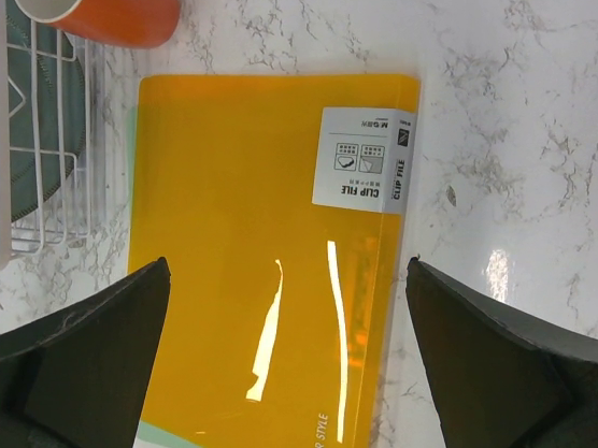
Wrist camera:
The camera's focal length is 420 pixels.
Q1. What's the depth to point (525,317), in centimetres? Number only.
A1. 9.3

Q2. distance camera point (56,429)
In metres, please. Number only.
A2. 0.079

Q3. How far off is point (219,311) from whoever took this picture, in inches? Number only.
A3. 13.9

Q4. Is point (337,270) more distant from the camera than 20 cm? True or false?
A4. true

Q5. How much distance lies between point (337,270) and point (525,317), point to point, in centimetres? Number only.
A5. 21.3

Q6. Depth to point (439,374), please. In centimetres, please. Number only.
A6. 12.0

